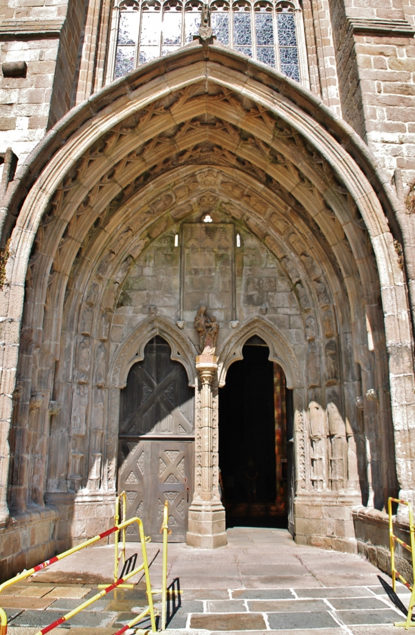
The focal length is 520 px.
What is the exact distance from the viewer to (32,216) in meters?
6.11

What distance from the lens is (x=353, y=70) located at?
7.01 metres

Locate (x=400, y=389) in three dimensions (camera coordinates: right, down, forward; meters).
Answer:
(2.06, 0.76, 5.58)

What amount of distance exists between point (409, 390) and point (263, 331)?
309 cm

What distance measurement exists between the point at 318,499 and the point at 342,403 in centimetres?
139

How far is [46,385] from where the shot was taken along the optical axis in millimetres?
6621

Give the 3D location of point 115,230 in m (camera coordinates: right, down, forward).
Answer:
(-1.42, -1.34, 8.08)

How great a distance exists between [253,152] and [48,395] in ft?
14.9

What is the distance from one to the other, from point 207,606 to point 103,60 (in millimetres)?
7825

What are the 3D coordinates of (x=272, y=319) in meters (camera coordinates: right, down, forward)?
(1.02, 0.04, 8.30)

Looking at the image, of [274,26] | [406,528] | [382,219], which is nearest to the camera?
[406,528]

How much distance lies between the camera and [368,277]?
6.51m

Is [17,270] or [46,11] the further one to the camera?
[46,11]

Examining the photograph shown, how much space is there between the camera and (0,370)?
5.54m

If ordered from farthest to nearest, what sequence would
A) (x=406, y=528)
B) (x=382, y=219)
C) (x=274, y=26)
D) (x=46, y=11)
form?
(x=274, y=26)
(x=46, y=11)
(x=382, y=219)
(x=406, y=528)

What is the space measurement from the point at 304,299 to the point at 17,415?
451 cm

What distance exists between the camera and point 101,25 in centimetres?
852

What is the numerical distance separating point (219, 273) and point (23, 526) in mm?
4687

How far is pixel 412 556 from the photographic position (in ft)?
14.6

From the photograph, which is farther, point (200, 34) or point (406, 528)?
point (200, 34)

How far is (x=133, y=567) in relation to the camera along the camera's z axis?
225 inches

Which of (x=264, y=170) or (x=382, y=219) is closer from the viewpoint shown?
(x=382, y=219)

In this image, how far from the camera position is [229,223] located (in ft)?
28.7
